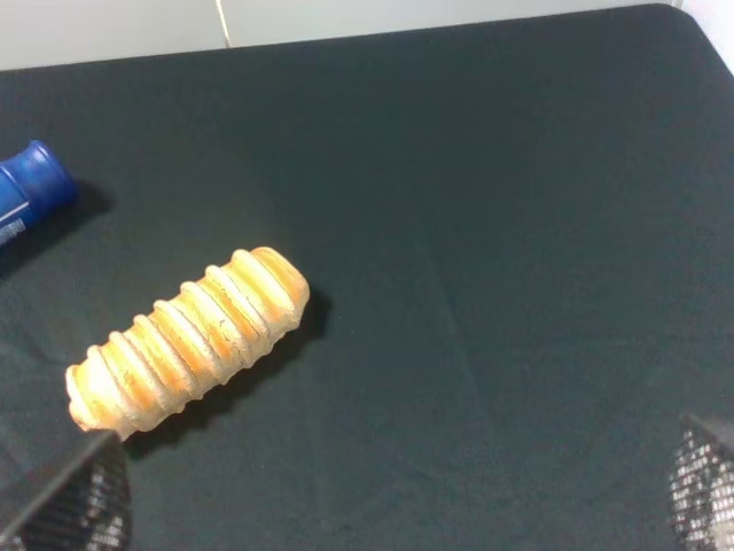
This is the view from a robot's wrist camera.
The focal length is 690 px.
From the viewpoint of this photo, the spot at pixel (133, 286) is 18.4 inches away.
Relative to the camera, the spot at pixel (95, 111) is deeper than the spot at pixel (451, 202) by 3.5 inches.
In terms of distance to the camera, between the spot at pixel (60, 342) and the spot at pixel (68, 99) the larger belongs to the spot at pixel (68, 99).
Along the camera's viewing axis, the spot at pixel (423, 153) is 21.9 inches out.
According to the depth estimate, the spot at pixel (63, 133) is 23.0 inches from the camera.
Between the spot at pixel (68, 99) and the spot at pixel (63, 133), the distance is 2.1 inches.
